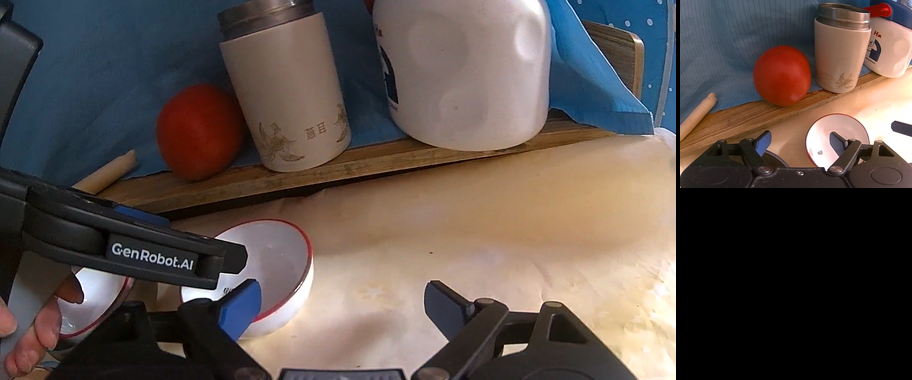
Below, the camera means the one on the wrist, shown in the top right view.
How far is the beige steel-topped flask located at (840, 56) away from pixel (713, 103)?

Just about 18 cm.

How far does the white jug located at (894, 48) lie from the point of view of this shot?

13 cm.

Which is farther from the spot the photo was taken from, the beige steel-topped flask located at (840, 56) or pixel (713, 103)?

Pixel (713, 103) lies farther out.

How much more distant from the viewpoint is the pale tabletop located at (889, 103) than the wooden board located at (749, 116)?

Roughly 6 cm.

